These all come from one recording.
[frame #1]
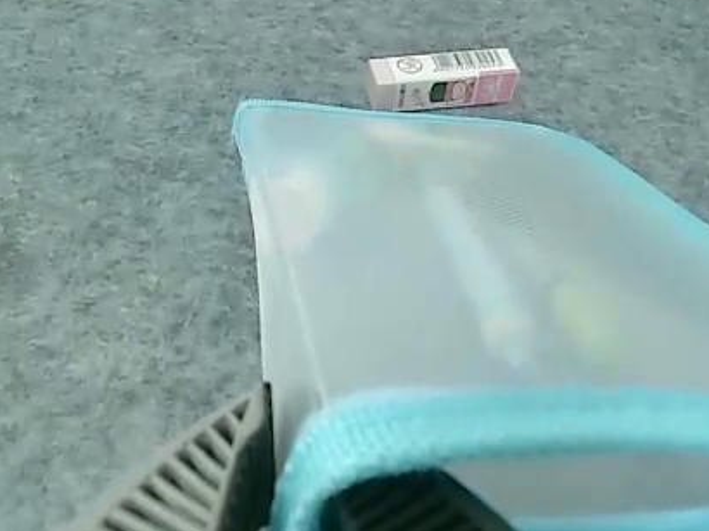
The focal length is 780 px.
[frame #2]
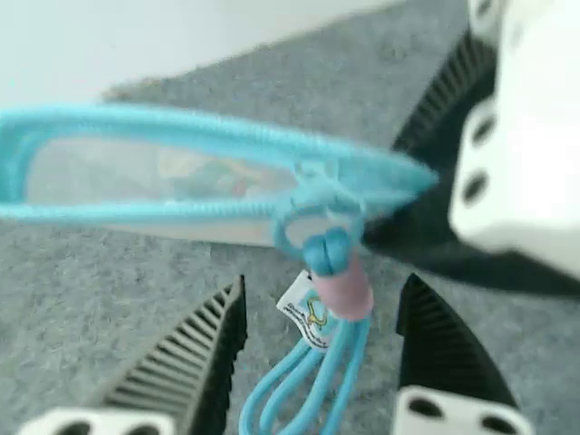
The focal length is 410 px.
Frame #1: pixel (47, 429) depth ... 24.2 centimeters.
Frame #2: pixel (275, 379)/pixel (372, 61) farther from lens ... Pixel (372, 61).
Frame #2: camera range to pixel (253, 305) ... 23.2 centimeters.
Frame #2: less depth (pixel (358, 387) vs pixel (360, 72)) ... Pixel (358, 387).
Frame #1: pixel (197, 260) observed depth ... 28.4 centimeters.
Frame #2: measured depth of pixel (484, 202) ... 6.9 centimeters.
